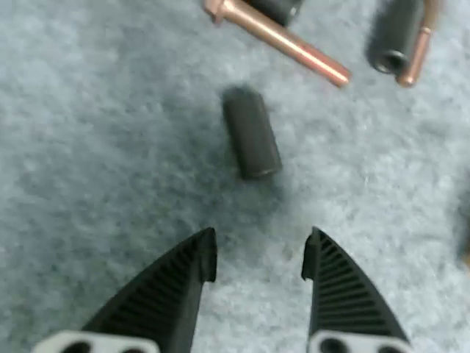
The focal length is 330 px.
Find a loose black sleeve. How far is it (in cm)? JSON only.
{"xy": [251, 132], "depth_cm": 13.5}
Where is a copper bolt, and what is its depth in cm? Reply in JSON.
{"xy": [275, 33], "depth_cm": 14.6}
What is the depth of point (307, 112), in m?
0.152
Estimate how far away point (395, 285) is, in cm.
15.1
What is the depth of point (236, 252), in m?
0.137
